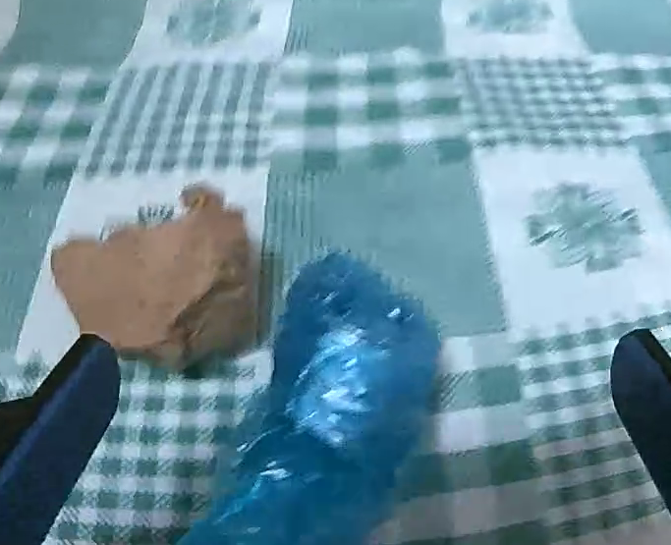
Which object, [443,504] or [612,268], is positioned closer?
[443,504]

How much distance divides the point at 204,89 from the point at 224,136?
3.3 cm

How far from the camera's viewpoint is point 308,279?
0.15 metres

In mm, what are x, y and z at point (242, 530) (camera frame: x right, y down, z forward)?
(-19, 53, 116)

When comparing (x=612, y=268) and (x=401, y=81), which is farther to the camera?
(x=401, y=81)

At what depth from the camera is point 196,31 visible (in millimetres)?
278

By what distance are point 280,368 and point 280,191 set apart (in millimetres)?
92

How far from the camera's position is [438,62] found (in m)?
0.27

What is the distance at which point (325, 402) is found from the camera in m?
0.14

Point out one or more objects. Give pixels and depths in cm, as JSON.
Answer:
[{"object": "checked tablecloth", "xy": [560, 96], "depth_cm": 25.8}]

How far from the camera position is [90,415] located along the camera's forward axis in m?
0.10

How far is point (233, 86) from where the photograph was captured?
0.841ft

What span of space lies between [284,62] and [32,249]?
0.462 feet

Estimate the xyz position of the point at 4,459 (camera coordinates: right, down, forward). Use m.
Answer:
(-0.047, 0.029, 0.076)

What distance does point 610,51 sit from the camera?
283 mm

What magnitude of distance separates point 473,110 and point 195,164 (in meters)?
0.12

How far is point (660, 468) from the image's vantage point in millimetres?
90
